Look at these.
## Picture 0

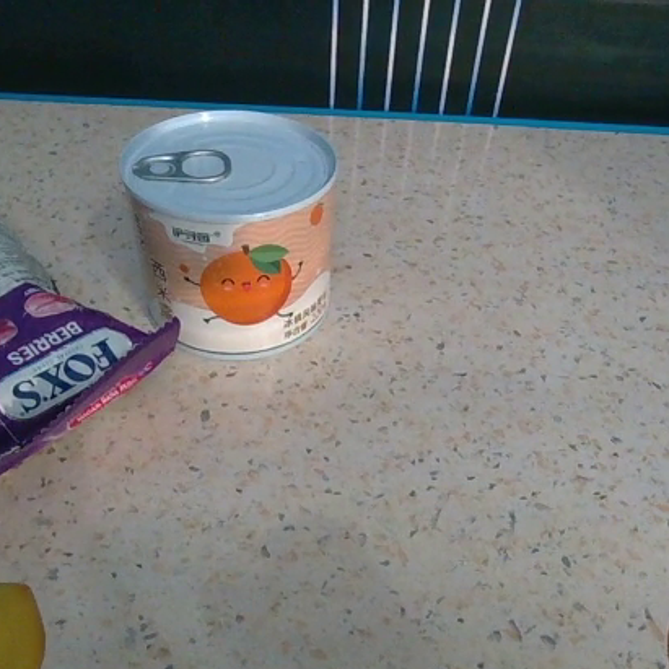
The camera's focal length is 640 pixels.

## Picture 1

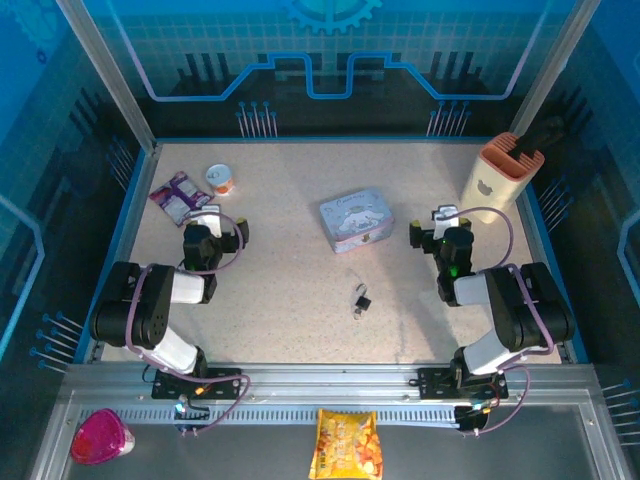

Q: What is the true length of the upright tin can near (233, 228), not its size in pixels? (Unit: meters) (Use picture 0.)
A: Approximately 0.094 m.
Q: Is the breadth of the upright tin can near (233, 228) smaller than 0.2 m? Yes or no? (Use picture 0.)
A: Yes
